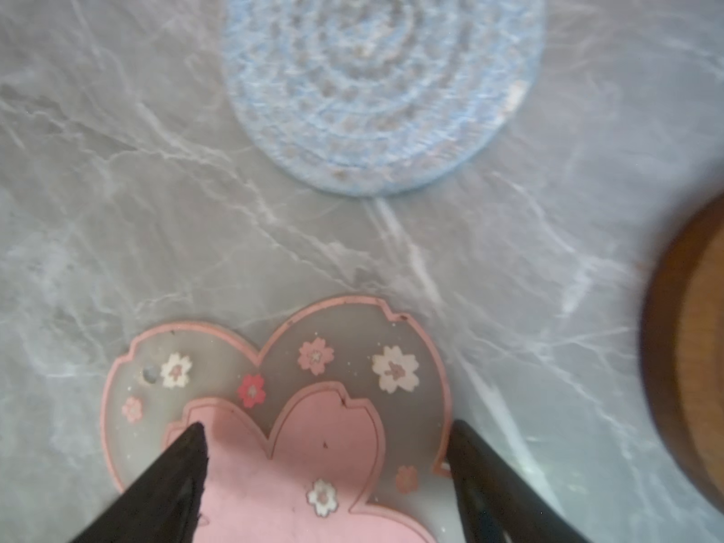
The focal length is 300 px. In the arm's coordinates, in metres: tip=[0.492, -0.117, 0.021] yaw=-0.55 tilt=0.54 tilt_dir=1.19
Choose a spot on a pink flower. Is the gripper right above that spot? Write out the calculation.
Pink flower: pixel (315, 355)
Going straight down, the gripper lands at: (326, 433)
Gap right in the image ≈ -0.002 m
Gap up in the image ≈ 0.023 m
Image right, in the arm's axes = (cos(yaw), sin(yaw)) = (cos(-0.55), sin(-0.55)) = (0.853, -0.523)
Image up, in the arm's axes = (-sin(yaw), cos(yaw)) = (0.523, 0.853)
Move = gap right × image right + gap up × image up = -0.002 × (0.853, -0.523) + 0.023 × (0.523, 0.853) = (0.010, 0.021) m
New position = tip + move = (0.492, -0.117) + (0.010, 0.021) = (0.502, -0.096) m
Length of the move = √(0.010² + 0.021²) = 0.023 m
Lined up (within 0.02 m)? 0.023 ≥ 0.02, so no
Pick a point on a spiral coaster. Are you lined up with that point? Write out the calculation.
Spiral coaster: pixel (372, 89)
Going straight down, the gripper lands at: (326, 433)
Gap right in the image ≈ 0.017 m
Gap up in the image ≈ 0.106 m
Image right, in the arm's axes = (cos(yaw), sin(yaw)) = (cos(-0.55), sin(-0.55)) = (0.853, -0.523)
Image up, in the arm's axes = (-sin(yaw), cos(yaw)) = (0.523, 0.853)
Move = gap right × image right + gap up × image up = 0.017 × (0.853, -0.523) + 0.106 × (0.523, 0.853) = (0.070, 0.082) m
New position = tip + move = (0.492, -0.117) + (0.070, 0.082) = (0.562, -0.035) m
Length of the move = √(0.070² + 0.082²) = 0.108 m
Lined up (within 0.02 m)? 0.108 ≥ 0.02, so no
